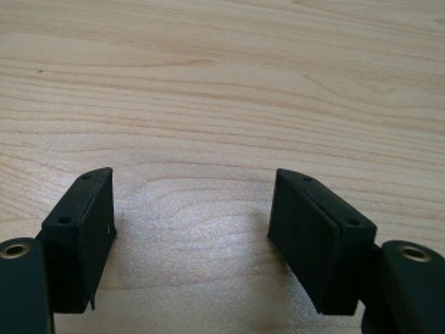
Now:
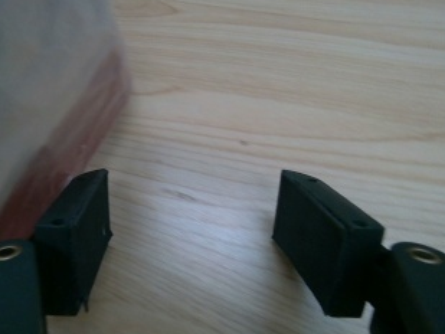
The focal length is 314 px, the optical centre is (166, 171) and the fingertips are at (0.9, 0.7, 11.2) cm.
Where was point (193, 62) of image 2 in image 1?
[18, 11]
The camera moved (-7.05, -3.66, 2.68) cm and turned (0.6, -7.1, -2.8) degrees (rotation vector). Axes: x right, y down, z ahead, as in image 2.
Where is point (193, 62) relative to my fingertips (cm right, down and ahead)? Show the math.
In image 1: (18, 11)
Lens distortion: small
With the camera's turn undone = (18, 11) rotated by (-0.6, 7.1, 2.8) degrees = (71, 17)
Parallax in x = 71 - 193 = -122 px
Pixels from centre = 71 - 166 = -95 px
Depth = (focal length × move right - pixels from centre × move ahead) / parallax = (314 × (-7.05) - (-95) × 2.68) / (-122) = (-2213.7 - (-254.6)) / (-122) = -1959.1 / (-122) = 16.1 cm
Right of the camera = (x - centre x) × depth / focal length = (193 - 166) × 16.1 / 314 = 1.4 cm
Down from the camera = (y - centre y) × depth / focal length = (62 - 171) × 16.1 / 314 = -5.6 cm
Offset = (right, down, depth) - fingertips = (1.4, -5.6, 16.1) - (0.9, 0.7, 11.2) = (0.5, -6.3, 4.9) cm
Is that point where the fingertips would close? no
